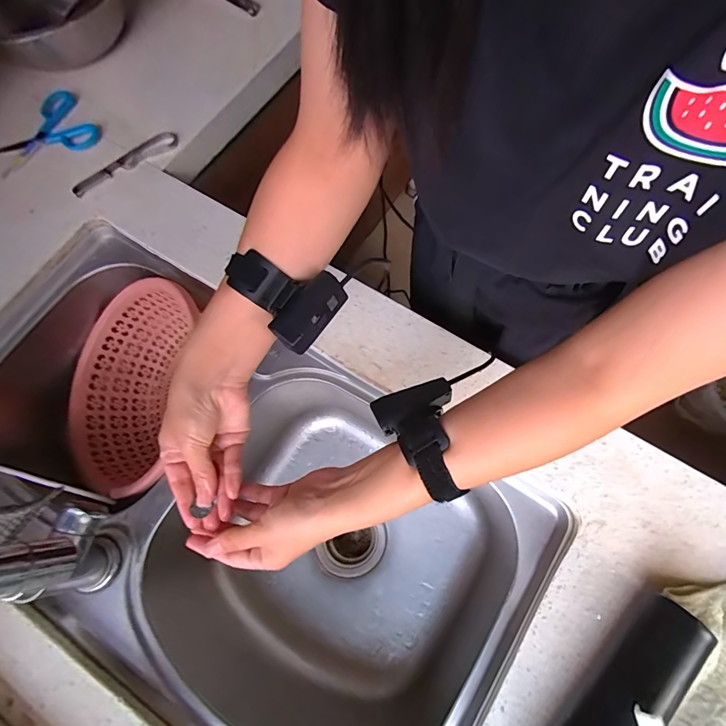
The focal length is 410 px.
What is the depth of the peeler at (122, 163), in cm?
60.4
